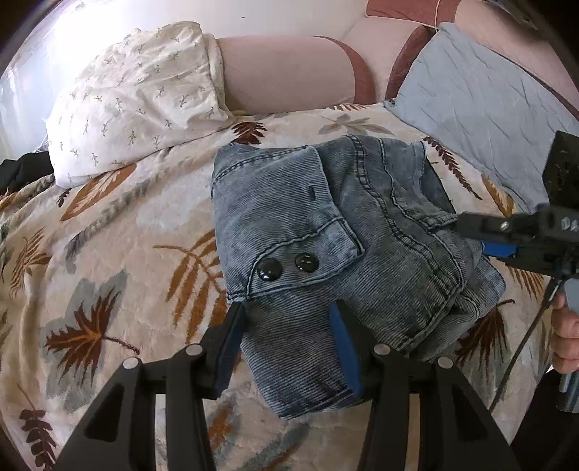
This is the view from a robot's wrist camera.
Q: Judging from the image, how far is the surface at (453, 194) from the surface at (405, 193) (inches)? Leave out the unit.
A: 6.8
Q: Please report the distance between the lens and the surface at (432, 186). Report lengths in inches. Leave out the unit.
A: 7.7
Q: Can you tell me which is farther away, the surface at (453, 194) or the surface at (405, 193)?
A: surface at (453, 194)
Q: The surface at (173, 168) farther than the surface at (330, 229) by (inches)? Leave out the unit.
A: 5.3
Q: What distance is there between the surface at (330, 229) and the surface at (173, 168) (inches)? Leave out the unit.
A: 9.8
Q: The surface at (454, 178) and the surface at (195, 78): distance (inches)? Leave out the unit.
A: 19.5
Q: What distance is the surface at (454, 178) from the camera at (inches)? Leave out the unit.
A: 11.6
